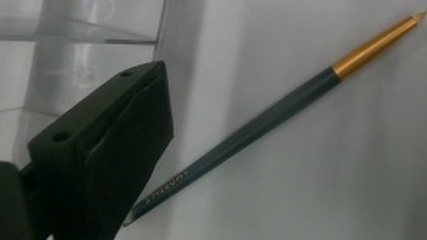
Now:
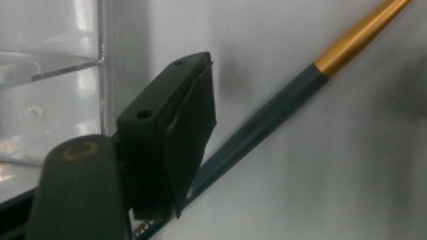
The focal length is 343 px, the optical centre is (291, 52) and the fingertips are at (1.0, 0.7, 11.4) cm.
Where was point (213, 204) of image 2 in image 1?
[219, 182]
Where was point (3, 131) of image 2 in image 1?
[60, 88]
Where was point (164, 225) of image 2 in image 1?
[178, 191]
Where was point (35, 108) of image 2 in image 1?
[92, 72]
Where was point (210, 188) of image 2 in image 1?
[212, 171]
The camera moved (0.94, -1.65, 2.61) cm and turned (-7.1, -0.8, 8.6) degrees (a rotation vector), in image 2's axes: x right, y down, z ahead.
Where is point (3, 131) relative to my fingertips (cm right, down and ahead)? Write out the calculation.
In image 1: (60, 88)
Lens distortion: small
Corrected for the turn = (60, 88) rotated by (7.1, 0.8, -8.6) degrees = (74, 78)
Disparity in x = 74 - 3 = 71 px
Pixels from centre = 74 - 291 = -217 px
Depth = (focal length × move right - pixels from centre × move ahead) / disparity = (343 × 0.94 - (-217) × 2.61) / 71 = (322.42 - (-566.37)) / 71 = 888.79 / 71 = 12.5 cm
Right of the camera = (x - centre x) × depth / focal length = (3 - 291) × 12.5 / 343 = -10.5 cm
Down from the camera = (y - centre y) × depth / focal length = (131 - 52) × 12.5 / 343 = 2.9 cm
Offset = (right, down, depth) - fingertips = (-10.5, 2.9, 12.5) - (1.0, 0.7, 11.4) = (-11.5, 2.2, 1.1) cm
Between the fingers? no
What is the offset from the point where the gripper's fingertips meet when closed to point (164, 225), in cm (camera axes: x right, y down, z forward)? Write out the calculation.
In image 1: (178, 191)
Lens distortion: small
Corrected for the turn = (178, 191) rotated by (7.1, 0.8, -8.6) degrees = (206, 157)
Disparity in y = 157 - 225 = -68 px
Pixels from centre = 157 - 52 = 105 px
Depth = (focal length × move down - pixels from centre × move ahead) / disparity = (343 × (-1.65) - 105 × 2.61) / (-68) = (-565.95 - 274.05) / (-68) = -840 / (-68) = 12.4 cm
Right of the camera = (x - centre x) × depth / focal length = (164 - 291) × 12.4 / 343 = -4.6 cm
Down from the camera = (y - centre y) × depth / focal length = (225 - 52) × 12.4 / 343 = 6.3 cm
Offset = (right, down, depth) - fingertips = (-4.6, 6.3, 12.4) - (1.0, 0.7, 11.4) = (-5.6, 5.6, 1.0) cm
Between the fingers? no
